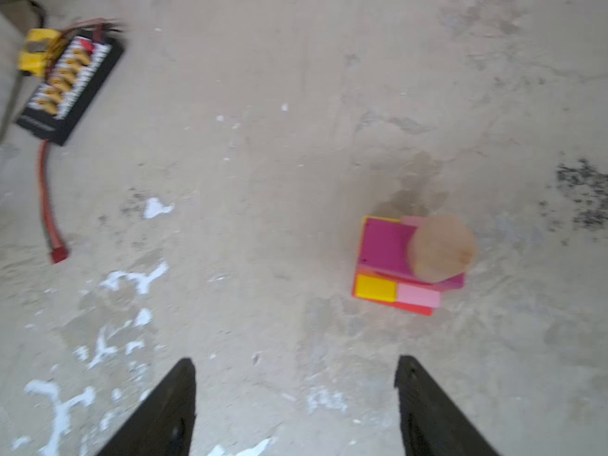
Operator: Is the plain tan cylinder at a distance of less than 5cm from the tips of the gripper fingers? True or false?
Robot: False.
